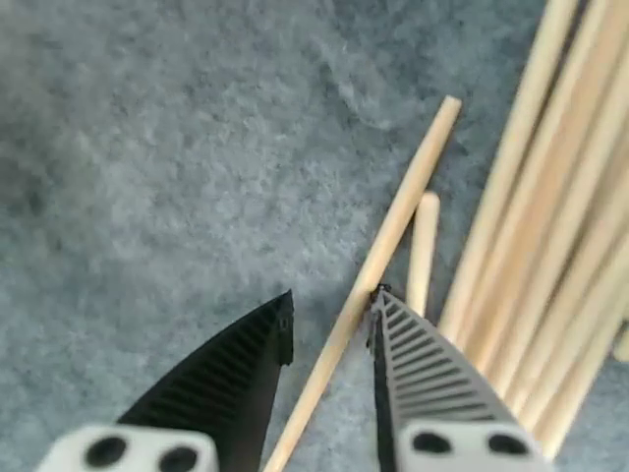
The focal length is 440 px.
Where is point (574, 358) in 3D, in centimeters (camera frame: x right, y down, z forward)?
(6.9, 3.3, 11.8)

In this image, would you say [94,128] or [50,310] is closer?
[94,128]

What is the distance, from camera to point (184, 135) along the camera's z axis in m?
0.11

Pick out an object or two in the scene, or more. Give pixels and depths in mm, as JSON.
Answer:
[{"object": "single chopstick", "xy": [395, 221], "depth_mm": 112}, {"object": "grey carpet", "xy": [148, 147], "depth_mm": 111}]

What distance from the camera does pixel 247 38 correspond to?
0.327 ft

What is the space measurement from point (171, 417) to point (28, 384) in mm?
91

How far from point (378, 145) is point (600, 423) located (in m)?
0.11

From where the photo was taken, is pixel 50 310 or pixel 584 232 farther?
pixel 50 310

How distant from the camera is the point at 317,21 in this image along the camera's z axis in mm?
97

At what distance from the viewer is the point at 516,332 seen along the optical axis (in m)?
0.12

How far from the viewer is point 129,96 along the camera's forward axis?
107 millimetres

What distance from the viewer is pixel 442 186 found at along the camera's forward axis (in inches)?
4.30

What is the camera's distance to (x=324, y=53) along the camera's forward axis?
99 millimetres

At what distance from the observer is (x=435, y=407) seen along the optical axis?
3.28 inches

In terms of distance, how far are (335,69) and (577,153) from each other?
0.06m

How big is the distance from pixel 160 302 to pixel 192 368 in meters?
0.04

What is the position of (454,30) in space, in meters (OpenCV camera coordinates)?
(0.030, -0.044, 0.096)
